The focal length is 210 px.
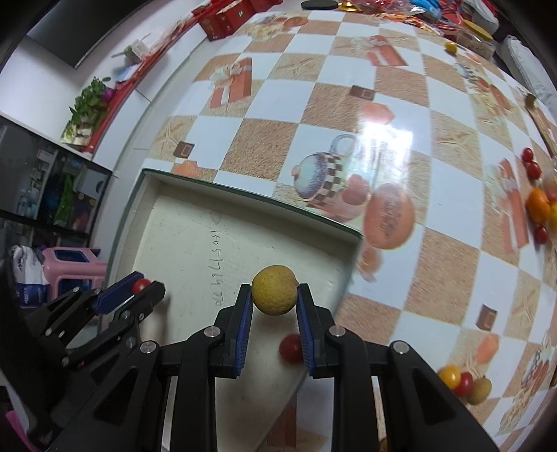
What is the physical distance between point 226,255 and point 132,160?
1389 millimetres

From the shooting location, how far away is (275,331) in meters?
0.152

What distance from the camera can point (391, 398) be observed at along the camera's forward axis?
49 mm

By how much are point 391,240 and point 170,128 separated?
10.80 inches

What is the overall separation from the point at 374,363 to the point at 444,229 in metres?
0.131

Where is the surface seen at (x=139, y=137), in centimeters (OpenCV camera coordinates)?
(-92.6, -69.3, 114.8)

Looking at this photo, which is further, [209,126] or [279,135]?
[209,126]

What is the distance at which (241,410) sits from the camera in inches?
5.71

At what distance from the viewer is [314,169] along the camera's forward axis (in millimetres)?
170

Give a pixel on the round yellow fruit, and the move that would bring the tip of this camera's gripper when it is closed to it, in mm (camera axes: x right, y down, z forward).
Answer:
(274, 295), offset (0, -7, -24)

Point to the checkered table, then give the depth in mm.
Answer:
[313,104], 183 mm

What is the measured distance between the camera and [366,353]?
6.1 centimetres

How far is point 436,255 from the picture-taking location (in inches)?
5.11

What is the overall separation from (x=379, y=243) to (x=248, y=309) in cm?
10.7

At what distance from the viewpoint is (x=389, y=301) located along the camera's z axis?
0.136 metres

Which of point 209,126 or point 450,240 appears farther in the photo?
point 209,126

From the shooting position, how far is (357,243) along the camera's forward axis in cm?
12.5

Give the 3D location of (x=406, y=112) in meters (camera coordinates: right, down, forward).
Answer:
(0.131, -0.124, 0.154)

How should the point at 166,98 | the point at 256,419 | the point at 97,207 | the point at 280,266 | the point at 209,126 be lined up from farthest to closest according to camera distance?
the point at 166,98 > the point at 97,207 > the point at 209,126 > the point at 256,419 > the point at 280,266
